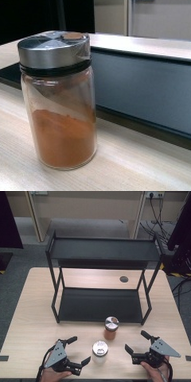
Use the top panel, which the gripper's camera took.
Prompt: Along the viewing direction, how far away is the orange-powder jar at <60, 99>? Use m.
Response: Depth: 0.187 m.

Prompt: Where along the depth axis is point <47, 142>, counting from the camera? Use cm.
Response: It's roughly 20.4 cm from the lens.

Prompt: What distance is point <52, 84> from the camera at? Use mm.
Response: It's roughly 182 mm from the lens.

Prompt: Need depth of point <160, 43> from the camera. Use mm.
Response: Maybe 563 mm.

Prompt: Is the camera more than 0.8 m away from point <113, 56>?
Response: no

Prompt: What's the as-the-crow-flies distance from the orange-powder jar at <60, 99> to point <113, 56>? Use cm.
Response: roughly 30.6 cm

